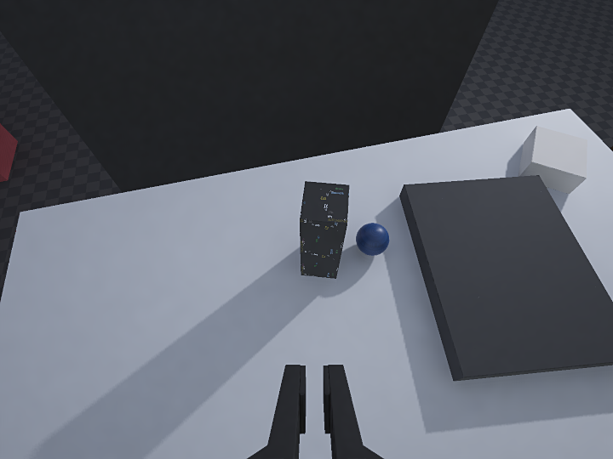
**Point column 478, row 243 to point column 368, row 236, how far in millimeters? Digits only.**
131

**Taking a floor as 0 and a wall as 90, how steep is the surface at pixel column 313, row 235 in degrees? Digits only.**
90

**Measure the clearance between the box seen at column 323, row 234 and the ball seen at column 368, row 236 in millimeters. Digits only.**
19

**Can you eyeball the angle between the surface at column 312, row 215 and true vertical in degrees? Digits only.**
90

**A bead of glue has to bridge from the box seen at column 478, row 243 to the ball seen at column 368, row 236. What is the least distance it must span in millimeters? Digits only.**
36

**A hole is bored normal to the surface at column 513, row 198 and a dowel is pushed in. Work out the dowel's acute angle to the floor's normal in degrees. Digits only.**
0

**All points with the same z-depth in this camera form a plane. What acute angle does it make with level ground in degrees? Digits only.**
31

